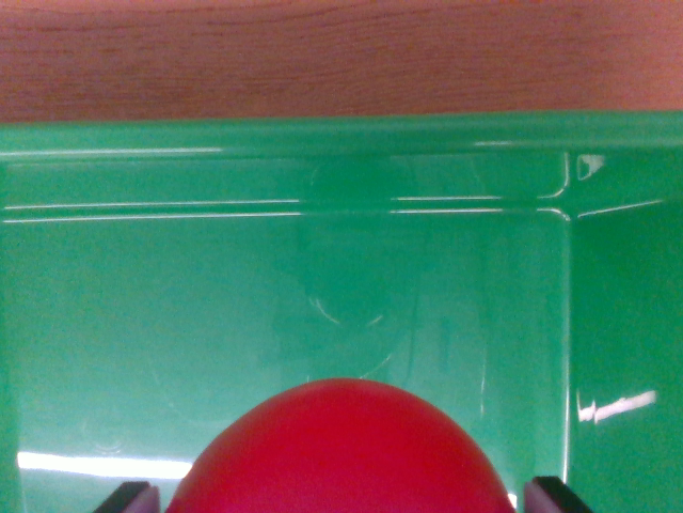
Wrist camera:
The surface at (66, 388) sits 14 in from the camera.
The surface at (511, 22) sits 13 in from the camera.
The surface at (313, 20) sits 13 in from the camera.
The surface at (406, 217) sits 13 in from the camera.
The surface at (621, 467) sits 12 in from the camera.
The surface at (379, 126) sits 8 in from the camera.
